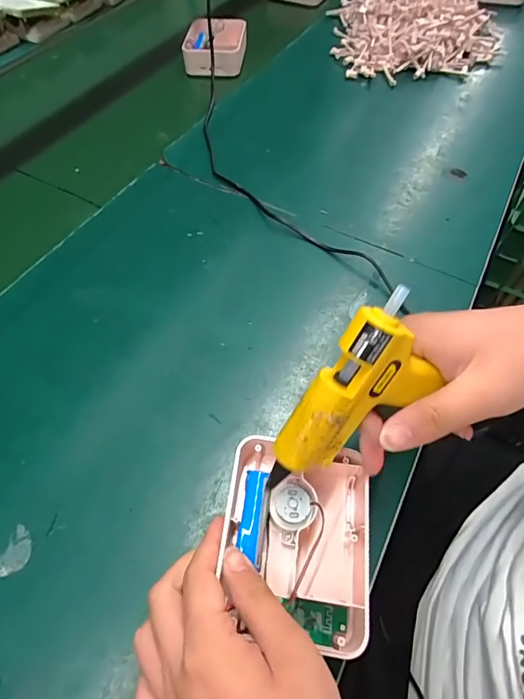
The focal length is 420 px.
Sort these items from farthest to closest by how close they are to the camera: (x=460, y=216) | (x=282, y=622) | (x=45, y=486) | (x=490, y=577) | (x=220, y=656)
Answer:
(x=460, y=216) → (x=490, y=577) → (x=45, y=486) → (x=282, y=622) → (x=220, y=656)

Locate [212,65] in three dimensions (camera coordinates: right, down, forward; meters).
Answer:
(-0.081, -0.466, 0.666)

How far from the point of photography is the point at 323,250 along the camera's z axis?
0.482 metres

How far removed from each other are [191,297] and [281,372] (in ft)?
0.427

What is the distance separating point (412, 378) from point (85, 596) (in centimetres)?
27.5

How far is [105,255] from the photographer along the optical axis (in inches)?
18.21

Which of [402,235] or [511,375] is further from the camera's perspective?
[402,235]

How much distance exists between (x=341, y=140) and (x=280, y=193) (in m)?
0.161

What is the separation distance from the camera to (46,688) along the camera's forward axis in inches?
10.72

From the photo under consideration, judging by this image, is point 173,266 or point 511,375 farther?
point 173,266

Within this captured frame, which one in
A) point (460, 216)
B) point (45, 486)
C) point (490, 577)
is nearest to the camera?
point (45, 486)

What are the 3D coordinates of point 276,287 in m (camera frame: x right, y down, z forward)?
(0.015, -0.068, 0.454)

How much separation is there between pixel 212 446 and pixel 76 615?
0.150 meters

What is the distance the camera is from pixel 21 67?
71.8cm

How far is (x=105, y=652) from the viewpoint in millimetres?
285

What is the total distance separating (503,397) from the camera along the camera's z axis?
0.818 feet

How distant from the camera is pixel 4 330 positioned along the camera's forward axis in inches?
16.01

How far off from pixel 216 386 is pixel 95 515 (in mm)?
144

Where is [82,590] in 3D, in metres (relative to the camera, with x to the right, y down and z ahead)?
(-0.130, 0.174, 0.304)

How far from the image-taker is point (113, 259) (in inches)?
18.20

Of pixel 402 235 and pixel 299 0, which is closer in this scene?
pixel 402 235

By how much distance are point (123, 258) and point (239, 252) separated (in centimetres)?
13.2

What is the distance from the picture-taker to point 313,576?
0.989 feet
